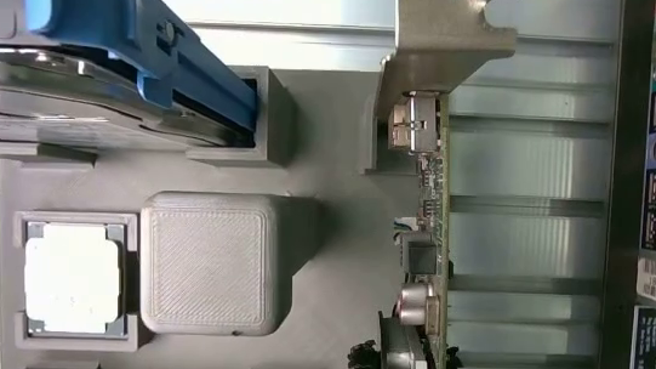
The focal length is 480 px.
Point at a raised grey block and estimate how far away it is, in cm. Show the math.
Position in the image: (210, 260)
Edge pixels: (229, 335), (232, 193)
Size in the image = sqrt((232 - 229)**2 + (335 - 193)**2) = 142 px
True size ~ 2.8 cm
Depth = focal length * true size / size in the image = 480 * 2.8 / 142 = 9.5 cm
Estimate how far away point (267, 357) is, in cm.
23.7
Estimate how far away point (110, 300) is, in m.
0.218
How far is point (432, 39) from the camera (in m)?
0.092
